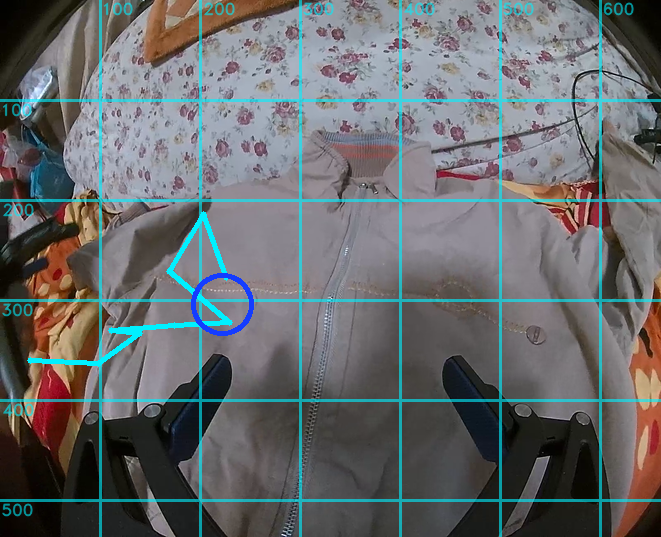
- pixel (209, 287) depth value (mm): 207
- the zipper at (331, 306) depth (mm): 172
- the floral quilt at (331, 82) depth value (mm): 254
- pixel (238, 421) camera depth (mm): 124
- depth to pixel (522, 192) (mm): 242
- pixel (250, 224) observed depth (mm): 262
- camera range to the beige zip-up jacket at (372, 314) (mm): 163
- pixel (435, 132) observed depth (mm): 253
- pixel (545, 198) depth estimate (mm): 229
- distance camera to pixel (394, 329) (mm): 153
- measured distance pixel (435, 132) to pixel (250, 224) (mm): 246
